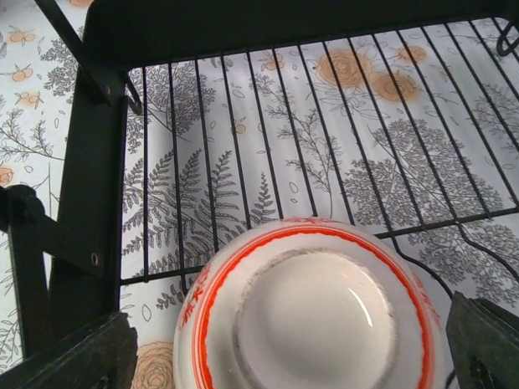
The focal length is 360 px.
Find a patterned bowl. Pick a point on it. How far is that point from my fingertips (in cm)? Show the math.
Where the fingertips would meet: at (290, 331), depth ≈ 9.5 cm
Patterned bowl: at (309, 321), depth ≈ 10.9 cm
Forward = object depth - fingertip depth = 10.9 - 9.5 = 1.4 cm
Right of the fingertips ≈ 0.6 cm
Down from the fingertips ≈ 0.2 cm
Straight-line distance = √(forward² + right² + down²) = √(1.4² + 0.6² + 0.2²) = 1.5 cm
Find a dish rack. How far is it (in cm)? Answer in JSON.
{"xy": [151, 39], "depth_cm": 22.6}
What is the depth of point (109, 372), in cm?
8.1
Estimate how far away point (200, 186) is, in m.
0.23
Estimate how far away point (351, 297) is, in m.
0.11
